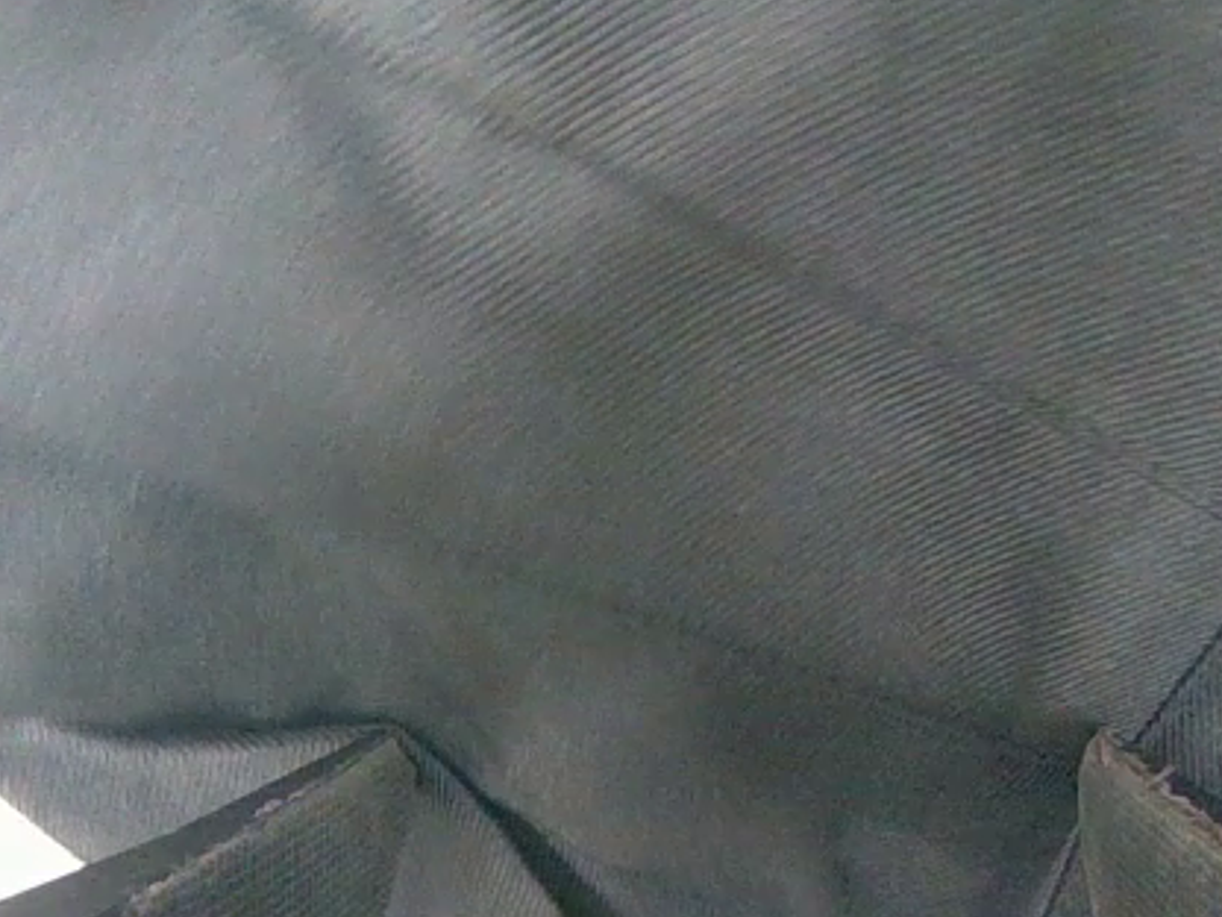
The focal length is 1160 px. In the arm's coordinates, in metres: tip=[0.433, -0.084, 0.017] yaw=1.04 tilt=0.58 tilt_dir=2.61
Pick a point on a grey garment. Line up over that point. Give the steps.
Grey garment: at (747, 374)
Spot straight below the gripper: (737, 751)
Offset right in the picture: about 0.003 m
Offset up in the picture: about 0.049 m
Picture right, in the arm's axes = (cos(yaw), sin(yaw)) = (cos(1.04), sin(1.04)) = (0.506, 0.862)
Picture up, in the arm's axes = (-sin(yaw), cos(yaw)) = (-0.862, 0.506)
Move = offset right * picture right + offset up * picture up = 0.003 * (0.506, 0.862) + 0.049 * (-0.862, 0.506) = (-0.041, 0.027) m
New position = tip + move = (0.433, -0.084) + (-0.041, 0.027) = (0.392, -0.057) m
Length of the move = sqrt((-0.041)^2 + 0.027^2) = 0.049 m
Already lined up (within 0.02 m)? 0.049 >= 0.02, so no
